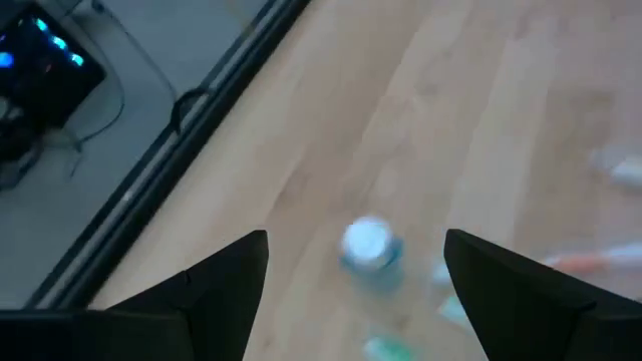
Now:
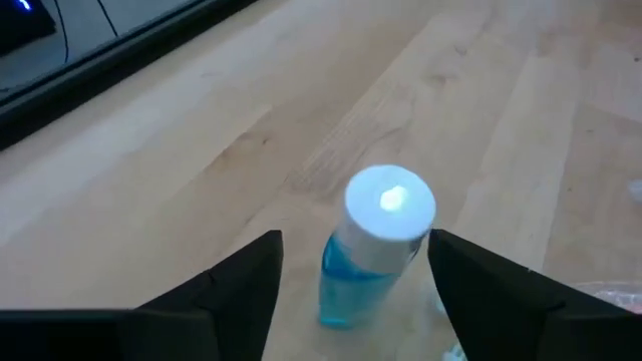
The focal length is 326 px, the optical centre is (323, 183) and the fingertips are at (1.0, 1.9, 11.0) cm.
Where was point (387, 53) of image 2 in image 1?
[385, 72]
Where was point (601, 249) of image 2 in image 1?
[560, 215]
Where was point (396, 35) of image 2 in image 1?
[390, 51]
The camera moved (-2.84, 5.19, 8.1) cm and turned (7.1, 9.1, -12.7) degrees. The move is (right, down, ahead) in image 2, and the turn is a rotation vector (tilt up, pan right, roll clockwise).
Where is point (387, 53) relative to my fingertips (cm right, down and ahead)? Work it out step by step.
Same point in image 1: (385, 72)
Lens distortion: small
Without the rotation = (385, 72) rotated by (-7.1, -9.1, 12.7) degrees = (349, 127)
Shift in y = 127 - 53 = 74 px
Pixels from centre = 127 - 183 = -56 px
Depth = (focal length × move down - pixels from centre × move ahead) / shift = (326 × 5.19 - (-56) × 8.1) / 74 = (1691.94 - (-453.6)) / 74 = 2145.54 / 74 = 29.0 cm
Right of the camera = (x - centre x) × depth / focal length = (387 - 323) × 29.0 / 326 = 5.7 cm
Down from the camera = (y - centre y) × depth / focal length = (53 - 183) × 29.0 / 326 = -11.6 cm
Offset = (right, down, depth) - fingertips = (5.7, -11.6, 29.0) - (1.0, 1.9, 11.0) = (4.7, -13.5, 18.0) cm
Is that point where the fingertips would close? no
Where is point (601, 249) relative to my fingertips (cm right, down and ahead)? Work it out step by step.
Same point in image 1: (560, 215)
Lens distortion: small
Without the rotation = (560, 215) rotated by (-7.1, -9.1, 12.7) degrees = (478, 294)
Shift in x = 478 - 601 = -123 px
Pixels from centre = 478 - 323 = 155 px
Depth = (focal length × move right - pixels from centre × move ahead) / shift = (326 × (-2.84) - 155 × 8.1) / (-123) = (-925.84 - 1255.5) / (-123) = -2181.34 / (-123) = 17.7 cm
Right of the camera ≈ 15.3 cm
Down from the camera ≈ 3.6 cm
Offset = (right, down, depth) - fingertips = (15.3, 3.6, 17.7) - (1.0, 1.9, 11.0) = (14.3, 1.7, 6.7) cm
Is that point where the fingertips would close? no
